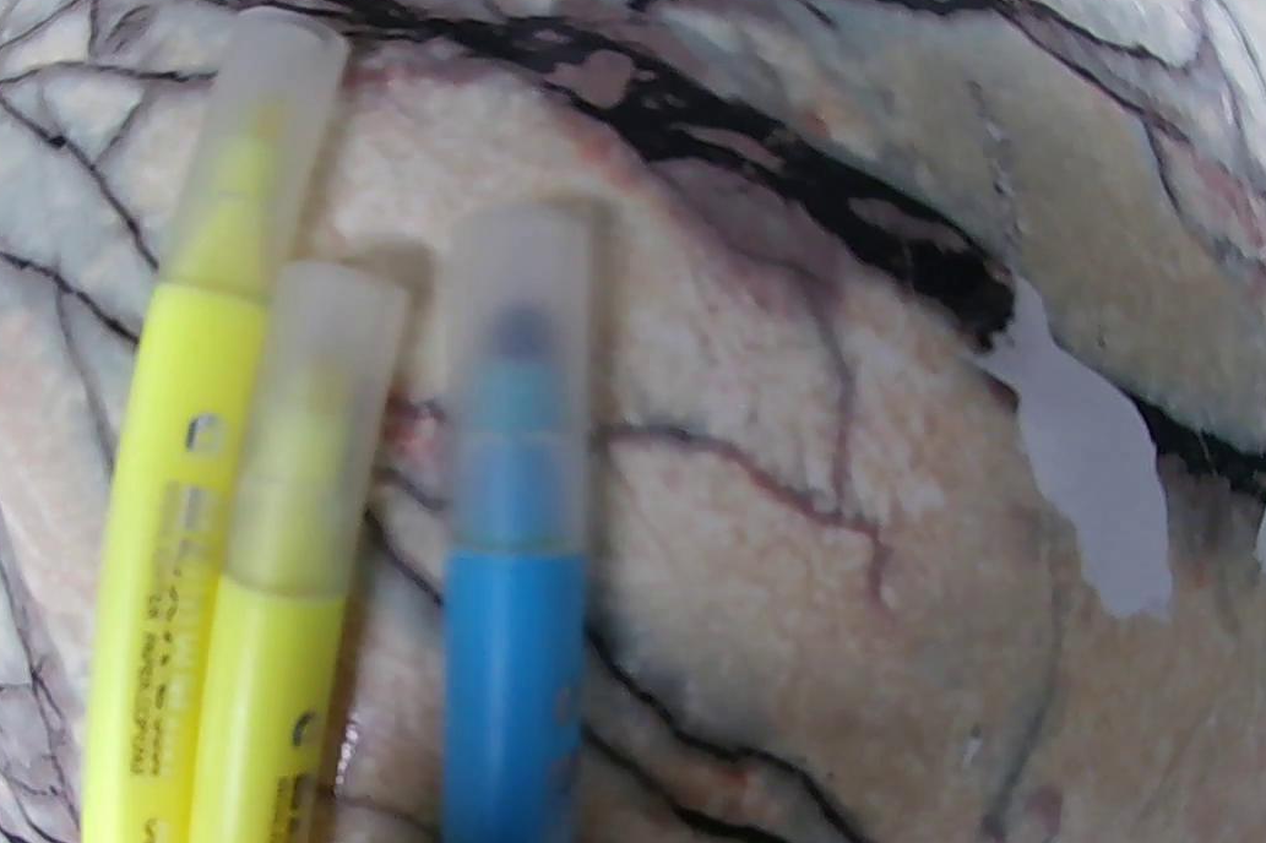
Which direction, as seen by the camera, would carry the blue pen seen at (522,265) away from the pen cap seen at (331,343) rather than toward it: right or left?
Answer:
right
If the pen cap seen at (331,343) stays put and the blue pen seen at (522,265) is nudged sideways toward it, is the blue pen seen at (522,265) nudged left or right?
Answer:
left
